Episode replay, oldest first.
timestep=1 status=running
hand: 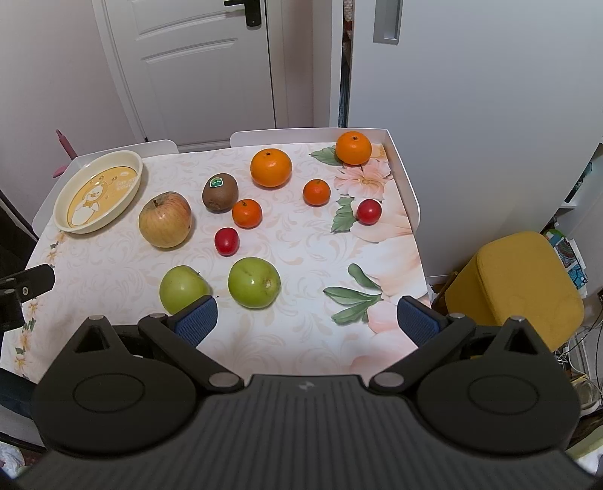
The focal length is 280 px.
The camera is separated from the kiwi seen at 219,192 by 0.355 m.
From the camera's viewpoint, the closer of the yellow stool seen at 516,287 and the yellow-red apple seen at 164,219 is the yellow-red apple.
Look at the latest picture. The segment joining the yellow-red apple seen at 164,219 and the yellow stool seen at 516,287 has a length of 0.847 m.
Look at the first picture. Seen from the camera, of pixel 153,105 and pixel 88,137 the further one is pixel 153,105.
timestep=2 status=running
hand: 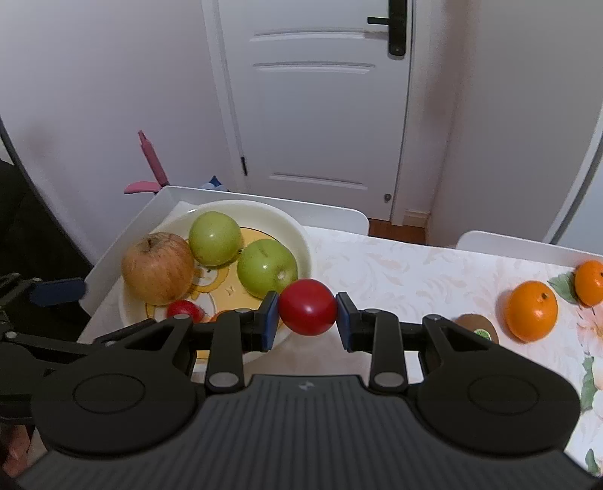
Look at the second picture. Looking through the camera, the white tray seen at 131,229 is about 0.294 m away.
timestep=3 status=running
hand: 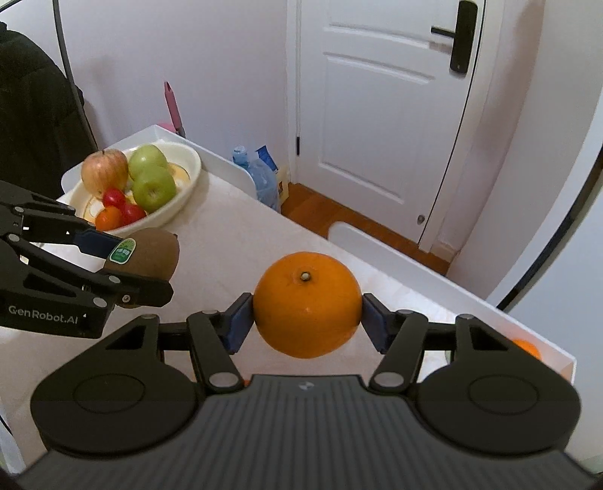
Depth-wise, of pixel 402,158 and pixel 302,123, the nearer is pixel 402,158.
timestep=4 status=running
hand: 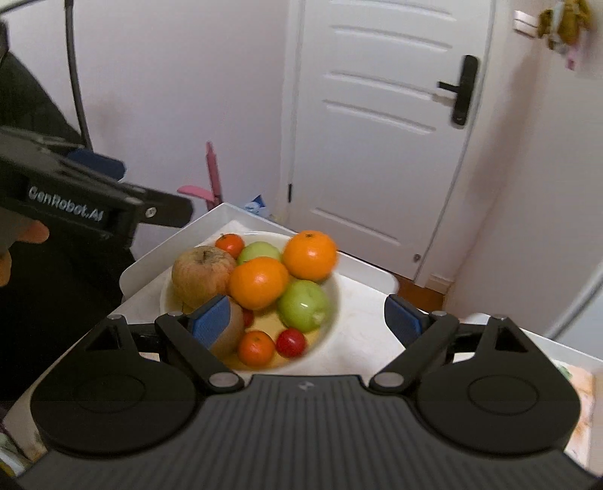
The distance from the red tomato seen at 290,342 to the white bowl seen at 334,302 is 0.072 m.
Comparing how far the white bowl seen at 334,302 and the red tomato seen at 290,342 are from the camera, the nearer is the red tomato.
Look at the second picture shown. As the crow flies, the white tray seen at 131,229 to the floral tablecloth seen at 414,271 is 0.323 m.
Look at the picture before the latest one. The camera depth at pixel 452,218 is 1.070 m.
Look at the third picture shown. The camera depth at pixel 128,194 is 0.323 m.
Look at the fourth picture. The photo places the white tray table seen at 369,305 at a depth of 0.317 m.
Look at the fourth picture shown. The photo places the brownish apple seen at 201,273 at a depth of 0.252 m.
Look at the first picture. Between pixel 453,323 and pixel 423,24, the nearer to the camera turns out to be pixel 453,323.
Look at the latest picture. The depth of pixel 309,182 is 1.366 m.
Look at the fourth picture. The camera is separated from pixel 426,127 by 0.948 m.
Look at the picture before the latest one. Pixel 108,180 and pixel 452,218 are 1.170 m apart.
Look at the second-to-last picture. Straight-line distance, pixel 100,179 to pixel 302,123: 1.169 m.
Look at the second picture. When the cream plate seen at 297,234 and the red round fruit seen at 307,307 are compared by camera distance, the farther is the cream plate.
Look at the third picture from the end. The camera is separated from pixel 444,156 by 1.040 m.
